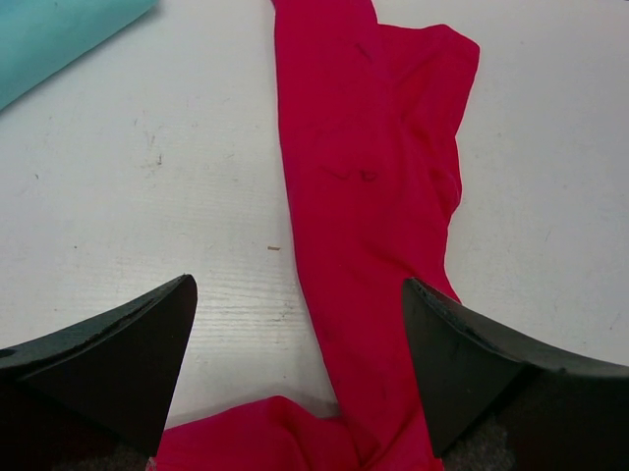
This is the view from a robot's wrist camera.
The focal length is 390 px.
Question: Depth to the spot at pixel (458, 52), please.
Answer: 40.3 centimetres

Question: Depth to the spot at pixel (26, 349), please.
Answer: 7.8 centimetres

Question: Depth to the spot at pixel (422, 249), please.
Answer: 32.8 centimetres

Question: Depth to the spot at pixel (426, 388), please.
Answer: 11.8 centimetres

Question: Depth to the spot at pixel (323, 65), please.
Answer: 36.4 centimetres

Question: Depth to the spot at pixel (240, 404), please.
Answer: 29.2 centimetres

